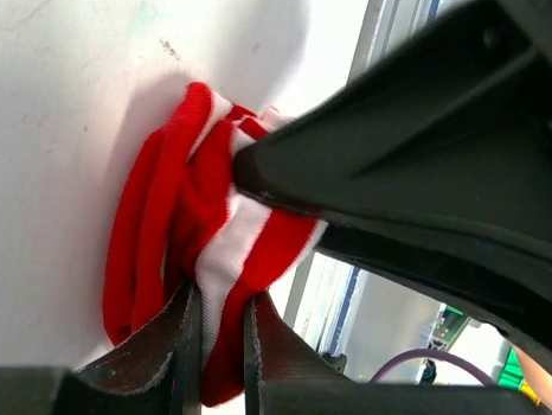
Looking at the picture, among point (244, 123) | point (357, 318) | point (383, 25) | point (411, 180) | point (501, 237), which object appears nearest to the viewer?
point (501, 237)

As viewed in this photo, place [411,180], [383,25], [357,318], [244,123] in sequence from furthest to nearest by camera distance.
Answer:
[357,318]
[383,25]
[244,123]
[411,180]

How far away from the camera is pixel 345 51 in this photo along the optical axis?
21.4 cm

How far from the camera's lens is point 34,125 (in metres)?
0.100

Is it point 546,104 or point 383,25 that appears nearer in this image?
point 546,104

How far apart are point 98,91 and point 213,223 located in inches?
1.72

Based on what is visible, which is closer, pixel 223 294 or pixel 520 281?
pixel 520 281

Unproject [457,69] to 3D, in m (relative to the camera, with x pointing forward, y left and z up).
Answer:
(0.125, -0.047, 0.036)

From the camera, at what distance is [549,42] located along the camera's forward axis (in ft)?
0.341

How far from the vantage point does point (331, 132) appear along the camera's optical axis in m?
0.131

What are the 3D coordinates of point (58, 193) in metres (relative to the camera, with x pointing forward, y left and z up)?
(0.109, 0.053, 0.003)

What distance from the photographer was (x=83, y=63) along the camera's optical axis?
106 mm

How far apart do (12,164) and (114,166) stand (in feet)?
0.092

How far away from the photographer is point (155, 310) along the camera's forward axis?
12.0 centimetres

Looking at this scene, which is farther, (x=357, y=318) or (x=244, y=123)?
(x=357, y=318)

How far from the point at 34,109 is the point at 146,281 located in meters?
0.050

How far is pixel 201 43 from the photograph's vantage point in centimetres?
13.7

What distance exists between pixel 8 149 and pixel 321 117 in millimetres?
80

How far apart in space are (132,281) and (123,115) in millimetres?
45

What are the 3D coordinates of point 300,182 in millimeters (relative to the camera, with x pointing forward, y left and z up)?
(126, -6, 7)

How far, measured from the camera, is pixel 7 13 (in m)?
0.089

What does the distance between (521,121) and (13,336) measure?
13.4cm

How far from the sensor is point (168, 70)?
0.421 ft
